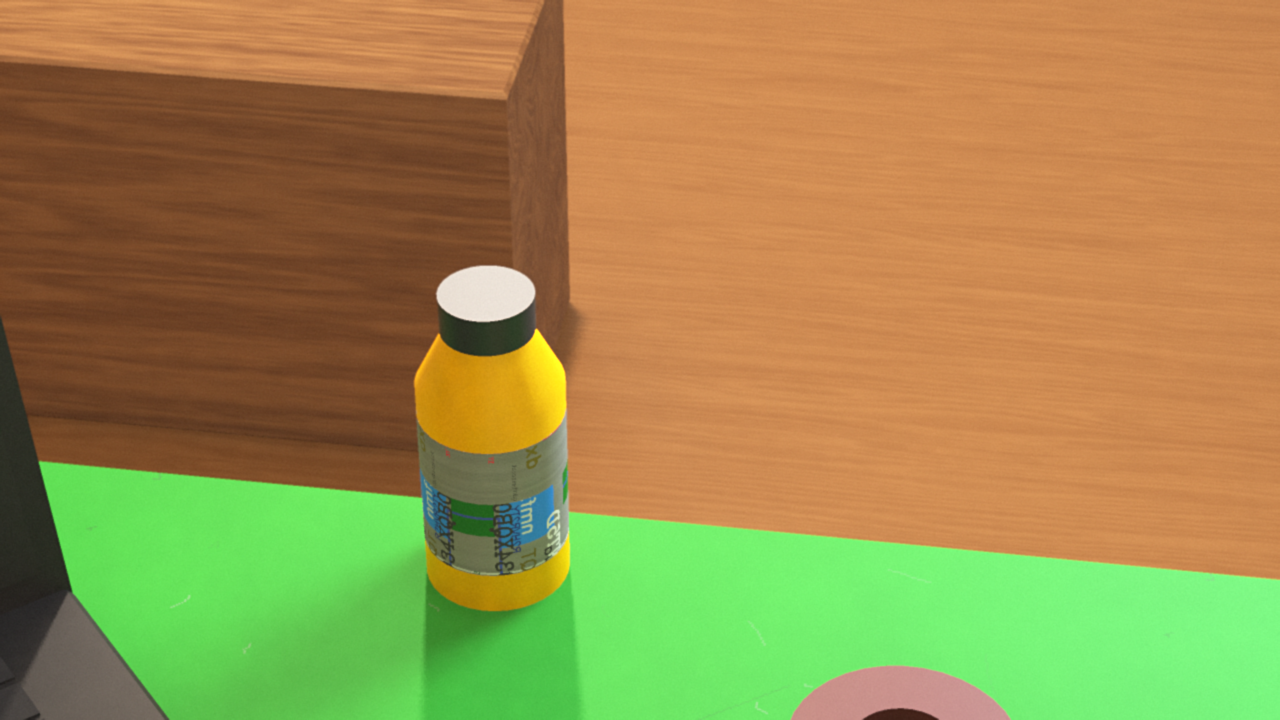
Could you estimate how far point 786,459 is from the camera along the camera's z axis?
7.716 feet

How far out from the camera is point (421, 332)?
89.69 inches

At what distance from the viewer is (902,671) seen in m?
0.785

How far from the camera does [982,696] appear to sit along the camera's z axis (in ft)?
2.546

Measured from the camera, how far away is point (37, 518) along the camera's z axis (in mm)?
815

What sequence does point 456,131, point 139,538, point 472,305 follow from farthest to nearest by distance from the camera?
point 456,131 > point 139,538 > point 472,305

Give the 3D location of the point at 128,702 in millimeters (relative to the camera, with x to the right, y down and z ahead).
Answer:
(-155, 104, 785)

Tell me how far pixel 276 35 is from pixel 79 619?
1441 mm

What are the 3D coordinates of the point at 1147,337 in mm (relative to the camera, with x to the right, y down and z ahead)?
(490, -22, 2504)

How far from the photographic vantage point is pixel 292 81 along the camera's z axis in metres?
2.148

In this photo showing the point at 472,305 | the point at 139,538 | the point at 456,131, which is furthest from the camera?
the point at 456,131

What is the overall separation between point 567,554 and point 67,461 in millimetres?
1585

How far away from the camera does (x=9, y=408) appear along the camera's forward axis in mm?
799

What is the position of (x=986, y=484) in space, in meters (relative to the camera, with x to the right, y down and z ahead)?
(0.310, 0.111, 2.322)

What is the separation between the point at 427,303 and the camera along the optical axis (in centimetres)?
225.9

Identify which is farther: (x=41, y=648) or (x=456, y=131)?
(x=456, y=131)

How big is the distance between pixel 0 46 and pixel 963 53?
1.189 m

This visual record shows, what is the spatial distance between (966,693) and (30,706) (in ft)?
0.924

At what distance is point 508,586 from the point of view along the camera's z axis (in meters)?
0.831

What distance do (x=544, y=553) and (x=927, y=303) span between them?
175.3cm

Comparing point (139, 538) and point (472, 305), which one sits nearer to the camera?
point (472, 305)

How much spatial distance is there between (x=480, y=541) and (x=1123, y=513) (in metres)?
1.547
